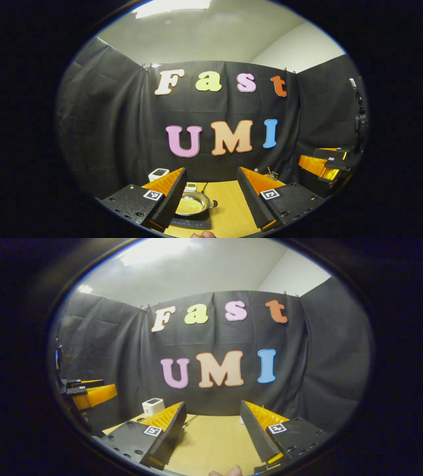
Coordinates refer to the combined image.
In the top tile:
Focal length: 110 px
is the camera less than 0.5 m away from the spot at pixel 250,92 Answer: No
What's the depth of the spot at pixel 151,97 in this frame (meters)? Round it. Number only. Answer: 0.86
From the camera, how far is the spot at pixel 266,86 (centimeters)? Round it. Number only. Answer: 83
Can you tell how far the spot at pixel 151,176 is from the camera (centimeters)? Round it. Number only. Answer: 58
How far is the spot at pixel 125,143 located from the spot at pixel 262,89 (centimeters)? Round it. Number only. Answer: 130
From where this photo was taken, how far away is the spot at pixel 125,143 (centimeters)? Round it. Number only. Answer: 64
